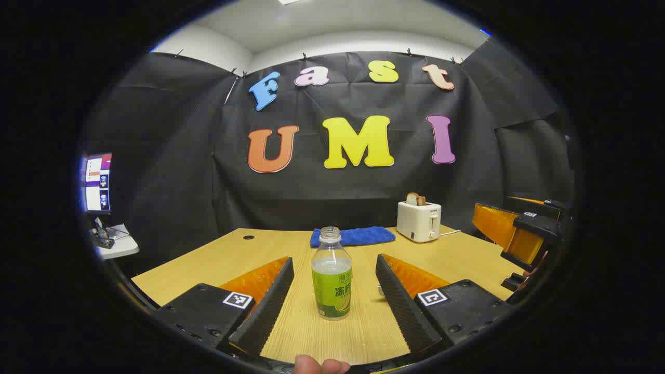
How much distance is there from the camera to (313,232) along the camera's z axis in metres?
0.709

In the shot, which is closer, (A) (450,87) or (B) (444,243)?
(B) (444,243)

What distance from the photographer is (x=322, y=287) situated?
7.32 inches

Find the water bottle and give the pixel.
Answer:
(331,280)

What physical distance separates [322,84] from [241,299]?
1057 mm

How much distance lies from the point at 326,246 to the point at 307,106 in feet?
2.793

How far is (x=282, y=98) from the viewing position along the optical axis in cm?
82.3

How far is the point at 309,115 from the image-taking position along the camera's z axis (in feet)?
2.572

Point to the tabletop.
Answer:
[234,254]

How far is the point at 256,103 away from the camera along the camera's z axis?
0.834 meters

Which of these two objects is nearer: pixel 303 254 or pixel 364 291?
pixel 364 291

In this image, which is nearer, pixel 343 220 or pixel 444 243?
pixel 444 243

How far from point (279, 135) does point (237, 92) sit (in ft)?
2.048

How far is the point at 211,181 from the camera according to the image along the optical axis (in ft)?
2.514

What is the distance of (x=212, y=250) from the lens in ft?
1.451

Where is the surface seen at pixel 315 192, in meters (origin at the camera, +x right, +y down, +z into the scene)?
(-0.082, 0.011, 0.758)

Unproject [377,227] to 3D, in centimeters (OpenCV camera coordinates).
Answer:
(19.4, 18.3, 69.2)

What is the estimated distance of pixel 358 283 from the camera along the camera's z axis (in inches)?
12.61

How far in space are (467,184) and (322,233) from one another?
0.865 m
